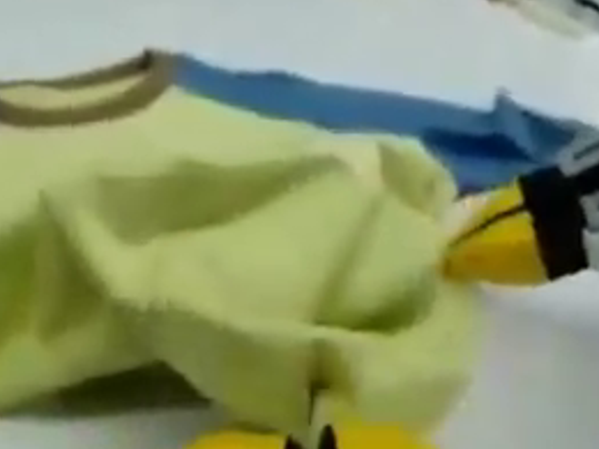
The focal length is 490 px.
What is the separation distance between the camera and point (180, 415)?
5.70 inches

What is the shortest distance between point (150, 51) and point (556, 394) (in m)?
0.339

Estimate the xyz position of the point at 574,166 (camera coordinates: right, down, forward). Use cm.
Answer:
(12.7, -2.6, 20.0)

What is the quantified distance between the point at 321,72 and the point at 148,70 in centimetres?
14.3

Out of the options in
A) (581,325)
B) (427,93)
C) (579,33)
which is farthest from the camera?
(579,33)

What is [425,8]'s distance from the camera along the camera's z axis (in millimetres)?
691

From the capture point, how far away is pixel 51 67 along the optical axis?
323mm

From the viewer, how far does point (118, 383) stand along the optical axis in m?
0.149

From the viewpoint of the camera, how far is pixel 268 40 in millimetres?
431

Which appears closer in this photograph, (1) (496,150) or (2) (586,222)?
(2) (586,222)

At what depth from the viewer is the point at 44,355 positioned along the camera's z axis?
0.448 ft

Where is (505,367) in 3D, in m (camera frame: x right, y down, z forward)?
(0.083, 0.058, 0.180)

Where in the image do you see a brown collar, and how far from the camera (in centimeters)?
(79, 90), 28.4 centimeters

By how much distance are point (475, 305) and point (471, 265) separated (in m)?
0.018

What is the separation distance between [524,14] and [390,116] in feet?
2.558

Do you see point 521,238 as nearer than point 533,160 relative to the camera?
Yes

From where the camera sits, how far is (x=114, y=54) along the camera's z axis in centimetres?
35.7

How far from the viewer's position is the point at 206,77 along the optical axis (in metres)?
0.323

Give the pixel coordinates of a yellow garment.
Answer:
(155, 263)
